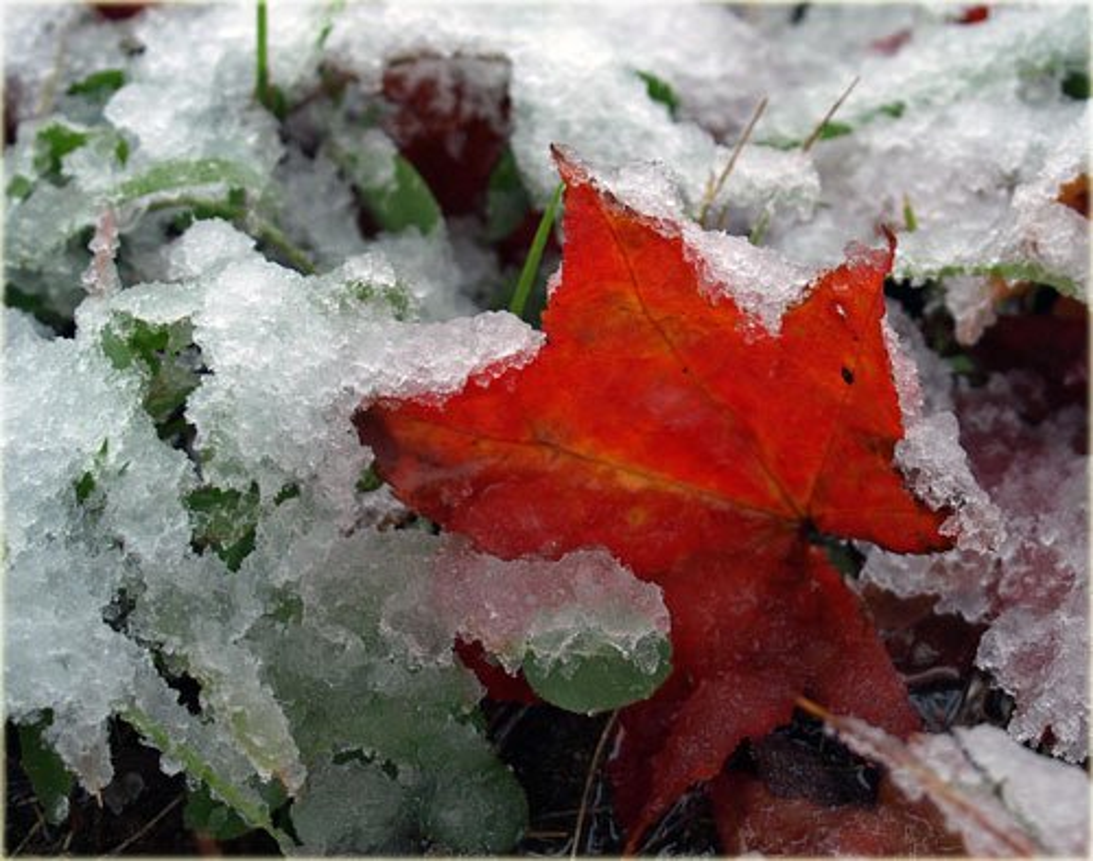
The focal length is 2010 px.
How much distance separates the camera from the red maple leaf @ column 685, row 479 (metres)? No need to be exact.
0.25 m
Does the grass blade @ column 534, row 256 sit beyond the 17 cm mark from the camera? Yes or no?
Yes
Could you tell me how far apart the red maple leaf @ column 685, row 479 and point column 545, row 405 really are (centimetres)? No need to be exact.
2 cm
